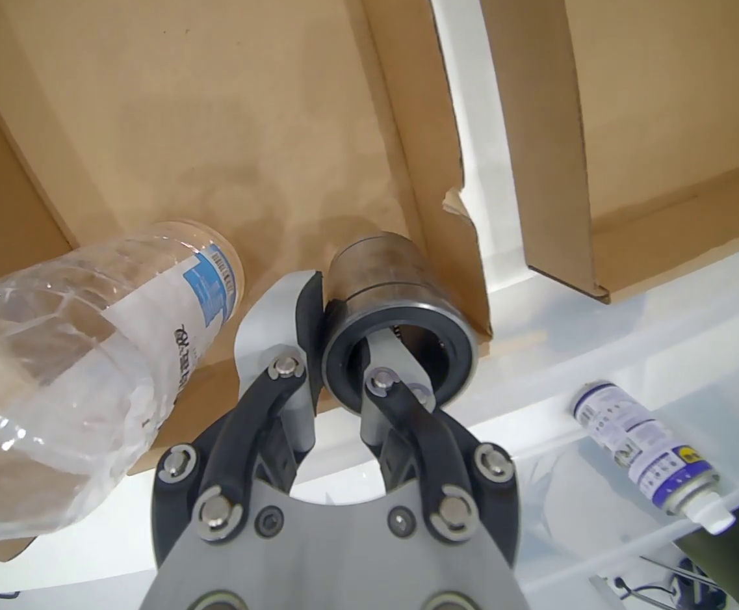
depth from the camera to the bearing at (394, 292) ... 11.1 cm
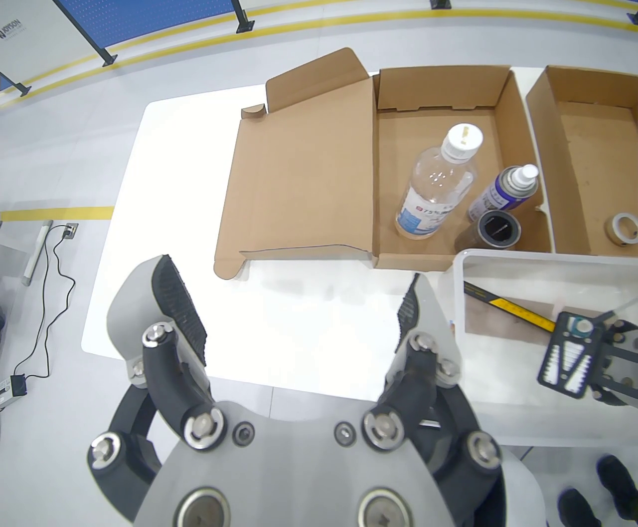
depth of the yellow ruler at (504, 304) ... 31.8 cm
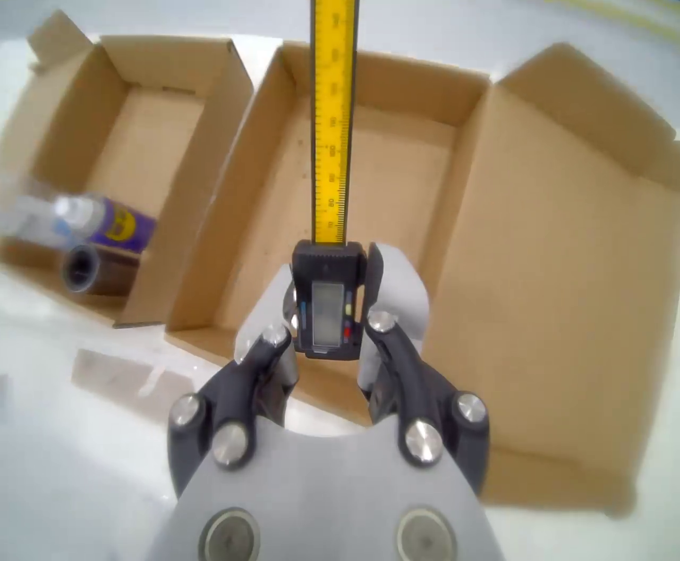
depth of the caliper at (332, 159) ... 9.6 cm
